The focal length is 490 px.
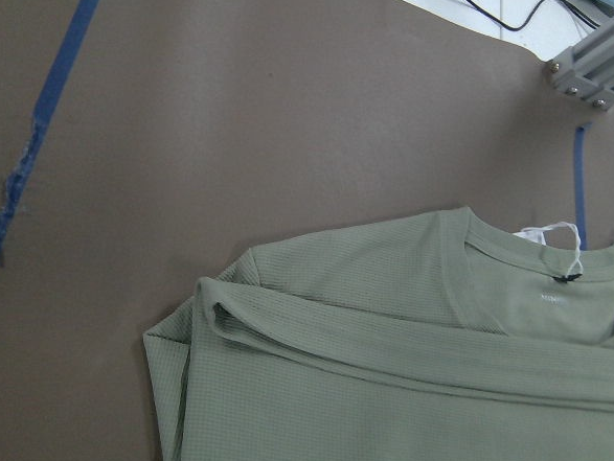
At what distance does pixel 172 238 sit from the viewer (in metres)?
0.28

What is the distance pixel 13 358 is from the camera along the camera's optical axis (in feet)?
0.76

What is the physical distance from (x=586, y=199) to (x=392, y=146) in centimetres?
18.7

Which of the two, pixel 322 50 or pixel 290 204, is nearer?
pixel 290 204

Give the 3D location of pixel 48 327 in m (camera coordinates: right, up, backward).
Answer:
(-0.128, -0.048, -0.240)

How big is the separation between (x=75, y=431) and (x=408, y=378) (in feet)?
0.61

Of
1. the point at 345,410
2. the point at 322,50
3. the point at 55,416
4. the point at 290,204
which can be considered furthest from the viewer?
the point at 322,50

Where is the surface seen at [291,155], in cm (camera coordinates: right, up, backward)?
(-1.0, 5.0, -32.0)

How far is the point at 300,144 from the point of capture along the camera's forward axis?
0.33 meters

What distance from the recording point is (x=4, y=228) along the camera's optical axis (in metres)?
0.25

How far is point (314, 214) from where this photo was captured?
31.3 cm

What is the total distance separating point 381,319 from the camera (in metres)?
0.30

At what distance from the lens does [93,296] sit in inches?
9.92

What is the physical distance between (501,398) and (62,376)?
26.5cm

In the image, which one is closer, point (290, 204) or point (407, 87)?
point (290, 204)

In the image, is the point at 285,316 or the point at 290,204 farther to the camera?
the point at 290,204

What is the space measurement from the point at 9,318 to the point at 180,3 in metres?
0.22

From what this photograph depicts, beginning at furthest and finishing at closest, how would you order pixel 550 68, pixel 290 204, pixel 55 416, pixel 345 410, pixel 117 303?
pixel 550 68, pixel 290 204, pixel 345 410, pixel 117 303, pixel 55 416

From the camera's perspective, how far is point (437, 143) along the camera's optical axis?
370mm

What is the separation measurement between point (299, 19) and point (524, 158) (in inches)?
8.30

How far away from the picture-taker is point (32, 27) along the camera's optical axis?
0.930 feet

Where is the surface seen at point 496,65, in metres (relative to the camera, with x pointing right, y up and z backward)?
(0.163, 0.142, -0.419)

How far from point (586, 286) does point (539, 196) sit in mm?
80
